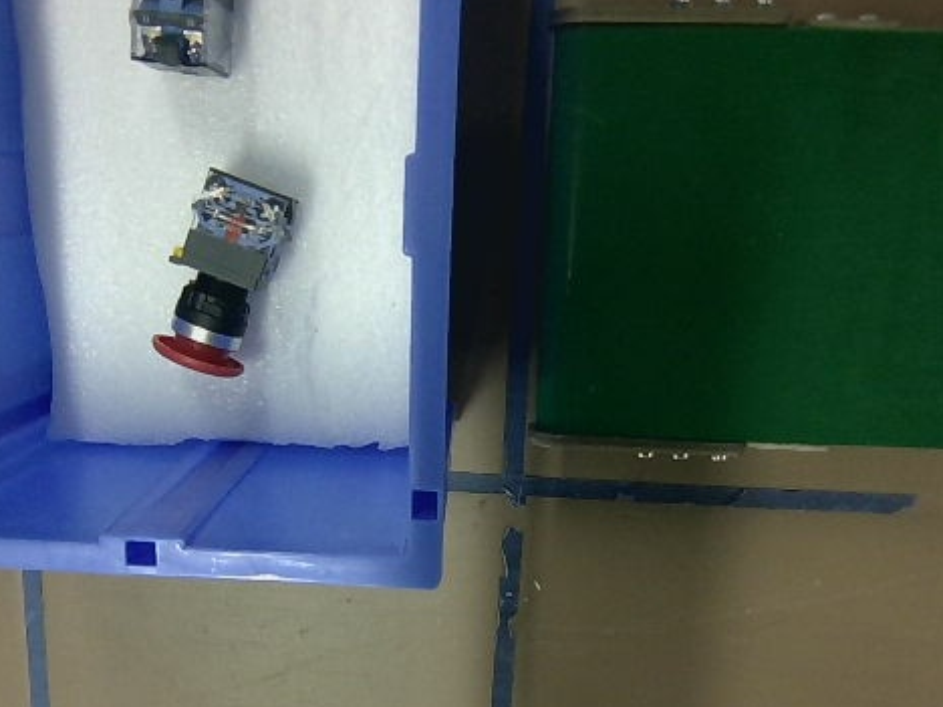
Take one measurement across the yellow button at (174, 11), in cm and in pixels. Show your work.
Actual size: about 3.9 cm
Endpoints: (131, 11), (232, 11)
Size in pixels = 232 - 131 = 101 px
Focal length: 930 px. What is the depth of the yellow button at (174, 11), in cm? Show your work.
Depth = focal length * actual size / size in pixels = 930 * 3.9 / 101 = 35.9 cm
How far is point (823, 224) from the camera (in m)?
0.333
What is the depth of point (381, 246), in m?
0.387
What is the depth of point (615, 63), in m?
0.325
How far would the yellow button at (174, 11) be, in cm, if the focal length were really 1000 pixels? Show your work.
Depth = focal length * actual size / size in pixels = 1000 * 3.9 / 101 = 38.6 cm
